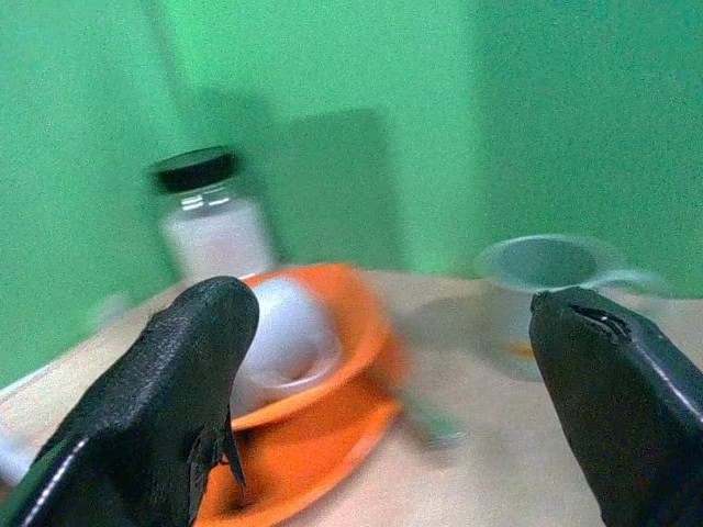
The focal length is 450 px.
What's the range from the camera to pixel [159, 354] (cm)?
around 6.6 cm

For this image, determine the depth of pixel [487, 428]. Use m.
around 0.284 m

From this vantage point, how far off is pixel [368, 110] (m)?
around 0.413 m

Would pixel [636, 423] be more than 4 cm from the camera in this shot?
yes

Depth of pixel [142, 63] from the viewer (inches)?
around 19.4 in

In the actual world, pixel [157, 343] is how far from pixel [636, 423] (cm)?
around 7.3 cm

